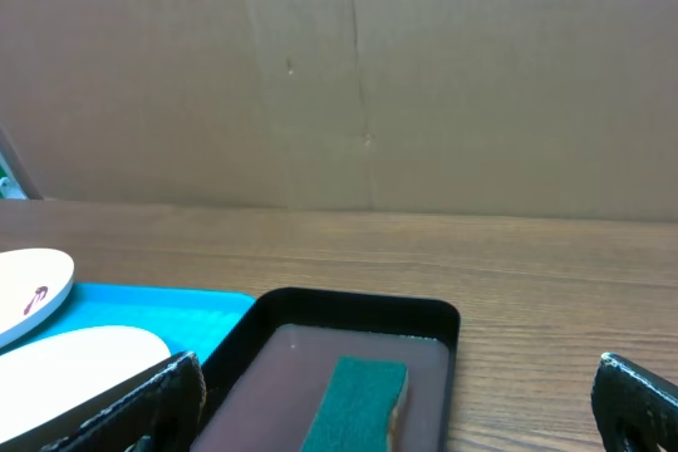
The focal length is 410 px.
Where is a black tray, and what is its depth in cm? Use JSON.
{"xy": [362, 312], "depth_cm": 37.6}
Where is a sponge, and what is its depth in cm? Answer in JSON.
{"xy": [362, 396], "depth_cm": 27.9}
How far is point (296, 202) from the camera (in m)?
0.68
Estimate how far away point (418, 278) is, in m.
0.47
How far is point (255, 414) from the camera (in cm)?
30.2
